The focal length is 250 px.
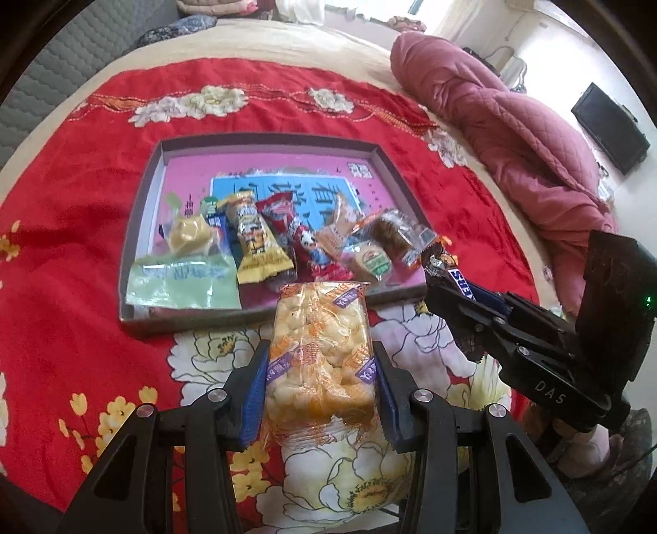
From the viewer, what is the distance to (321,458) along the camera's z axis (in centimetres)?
15.4

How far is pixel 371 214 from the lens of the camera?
0.286 meters

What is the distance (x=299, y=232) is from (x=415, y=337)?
0.473ft

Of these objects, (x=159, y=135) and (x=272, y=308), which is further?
(x=159, y=135)

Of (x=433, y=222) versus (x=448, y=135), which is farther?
(x=448, y=135)

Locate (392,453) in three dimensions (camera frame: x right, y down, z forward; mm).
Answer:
(56, 140, 167)

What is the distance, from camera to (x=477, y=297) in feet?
0.515

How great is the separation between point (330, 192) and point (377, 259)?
0.112 meters

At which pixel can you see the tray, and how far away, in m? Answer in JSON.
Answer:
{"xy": [142, 230], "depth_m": 0.187}

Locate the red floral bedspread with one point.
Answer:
(74, 255)

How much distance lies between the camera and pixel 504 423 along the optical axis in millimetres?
55

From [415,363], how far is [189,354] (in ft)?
0.631

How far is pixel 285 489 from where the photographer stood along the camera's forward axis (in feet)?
0.438

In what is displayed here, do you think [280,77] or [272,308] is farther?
[280,77]

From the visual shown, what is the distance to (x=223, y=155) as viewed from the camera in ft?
0.881

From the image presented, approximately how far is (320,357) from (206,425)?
55 mm

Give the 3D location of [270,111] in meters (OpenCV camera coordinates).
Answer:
(-0.084, -0.269, 0.329)

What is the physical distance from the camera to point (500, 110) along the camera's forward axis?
0.426m

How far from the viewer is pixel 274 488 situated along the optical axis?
5.19 inches

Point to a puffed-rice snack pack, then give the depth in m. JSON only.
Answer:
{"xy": [320, 349], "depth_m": 0.105}
